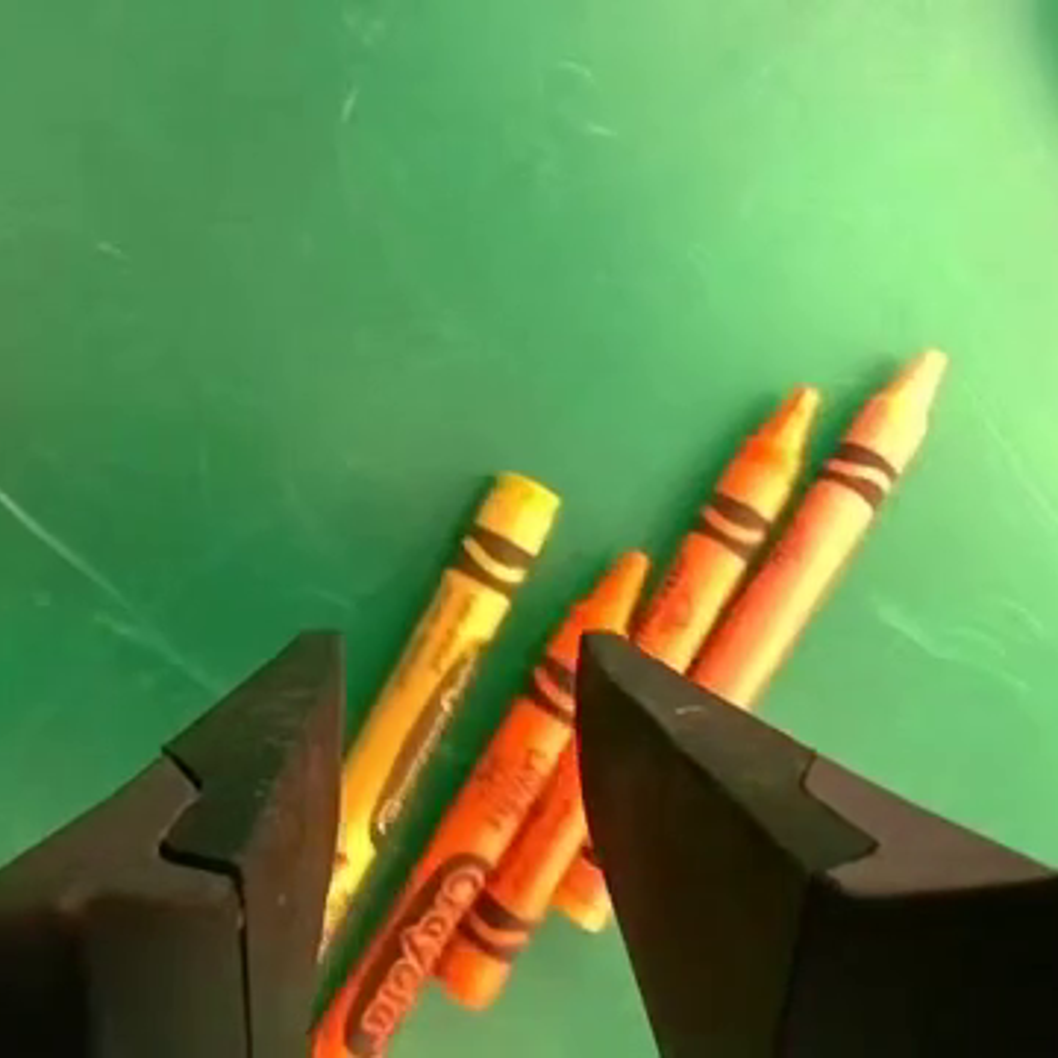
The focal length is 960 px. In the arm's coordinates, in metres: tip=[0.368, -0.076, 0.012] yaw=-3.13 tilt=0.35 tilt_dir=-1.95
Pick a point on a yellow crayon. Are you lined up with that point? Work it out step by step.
Yellow crayon: at (433, 683)
Going straight down, the gripper lands at: (458, 662)
Error right in the image ≈ -0.003 m
Error up in the image ≈ -0.003 m
Image right, in the arm's axes = (cos(yaw), sin(yaw)) = (cos(-3.13), sin(-3.13)) = (-1.000, -0.012)
Image up, in the arm's axes = (-sin(yaw), cos(yaw)) = (0.012, -1.000)
Move = error right × image right + error up × image up = -0.003 × (-1.000, -0.012) + (-0.003) × (0.012, -1.000) = (0.003, 0.003) m
Goal = tip + move = (0.368, -0.076) + (0.003, 0.003) = (0.371, -0.073) m
Distance to move = √(0.003² + 0.003²) = 0.004 m
Lined up (within 0.02 m)? 0.004 < 0.02, so yes
